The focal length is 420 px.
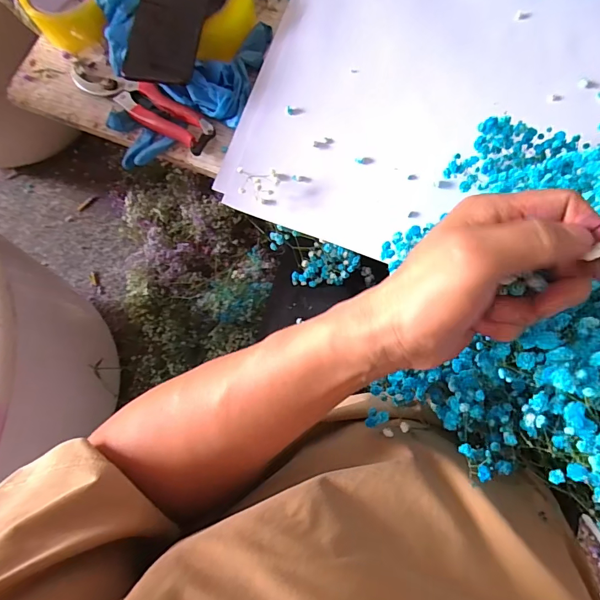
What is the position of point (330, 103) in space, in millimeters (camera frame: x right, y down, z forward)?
(35, -226, 471)

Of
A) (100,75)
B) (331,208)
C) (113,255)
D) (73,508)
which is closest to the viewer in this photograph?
(73,508)

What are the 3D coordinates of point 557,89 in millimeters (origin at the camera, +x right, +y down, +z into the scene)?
(294, -241, 457)

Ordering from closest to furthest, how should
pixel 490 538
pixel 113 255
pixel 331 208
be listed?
pixel 490 538, pixel 331 208, pixel 113 255

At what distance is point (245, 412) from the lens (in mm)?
251

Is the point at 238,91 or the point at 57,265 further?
the point at 57,265

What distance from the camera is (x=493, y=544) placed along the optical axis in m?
0.239

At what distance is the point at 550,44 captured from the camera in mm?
470

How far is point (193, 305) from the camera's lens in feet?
3.524

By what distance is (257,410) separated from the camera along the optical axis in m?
0.251

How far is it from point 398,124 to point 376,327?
0.331 m

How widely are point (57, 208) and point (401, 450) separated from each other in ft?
4.076

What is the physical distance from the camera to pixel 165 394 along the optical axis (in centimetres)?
27.3

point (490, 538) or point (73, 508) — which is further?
point (490, 538)

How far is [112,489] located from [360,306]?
168mm

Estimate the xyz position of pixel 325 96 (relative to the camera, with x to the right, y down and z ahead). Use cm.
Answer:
(3.0, -23.6, 47.2)

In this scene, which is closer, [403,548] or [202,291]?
[403,548]

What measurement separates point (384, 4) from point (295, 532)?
564 millimetres

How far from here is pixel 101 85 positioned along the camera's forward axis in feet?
1.649

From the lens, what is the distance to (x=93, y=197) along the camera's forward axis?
47.16 inches

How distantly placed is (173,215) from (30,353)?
0.626m

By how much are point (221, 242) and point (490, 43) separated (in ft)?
2.407

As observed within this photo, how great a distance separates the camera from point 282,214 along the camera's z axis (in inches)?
17.40
